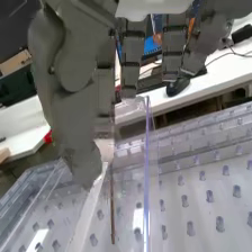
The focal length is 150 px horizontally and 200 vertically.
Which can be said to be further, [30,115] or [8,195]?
[30,115]

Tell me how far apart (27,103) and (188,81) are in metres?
0.906

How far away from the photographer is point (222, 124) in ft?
0.772

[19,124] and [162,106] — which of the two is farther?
[19,124]

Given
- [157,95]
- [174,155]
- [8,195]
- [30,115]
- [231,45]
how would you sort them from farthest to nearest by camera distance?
[30,115], [231,45], [157,95], [8,195], [174,155]

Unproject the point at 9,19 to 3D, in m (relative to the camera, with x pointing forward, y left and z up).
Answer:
(0.975, 0.751, 0.507)

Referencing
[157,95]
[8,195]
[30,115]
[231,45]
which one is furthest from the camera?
[30,115]

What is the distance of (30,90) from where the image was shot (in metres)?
0.928

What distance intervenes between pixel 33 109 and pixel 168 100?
820 mm

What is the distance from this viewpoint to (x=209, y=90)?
1.705 ft

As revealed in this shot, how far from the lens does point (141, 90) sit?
73.1cm

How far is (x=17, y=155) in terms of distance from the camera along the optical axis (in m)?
0.698

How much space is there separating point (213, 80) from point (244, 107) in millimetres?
336

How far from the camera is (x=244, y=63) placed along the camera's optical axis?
1.825ft

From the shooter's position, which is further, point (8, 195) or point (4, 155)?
point (4, 155)

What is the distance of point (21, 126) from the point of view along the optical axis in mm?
1012

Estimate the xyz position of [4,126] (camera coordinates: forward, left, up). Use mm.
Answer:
(1031, 827, -6)

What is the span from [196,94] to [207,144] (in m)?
0.347

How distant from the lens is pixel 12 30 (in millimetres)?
994

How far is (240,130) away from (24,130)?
1.166m

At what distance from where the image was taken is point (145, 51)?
87.4cm

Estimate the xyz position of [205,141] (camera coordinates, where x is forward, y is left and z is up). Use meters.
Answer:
(0.223, -0.113, -0.017)

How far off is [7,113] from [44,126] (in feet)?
1.003
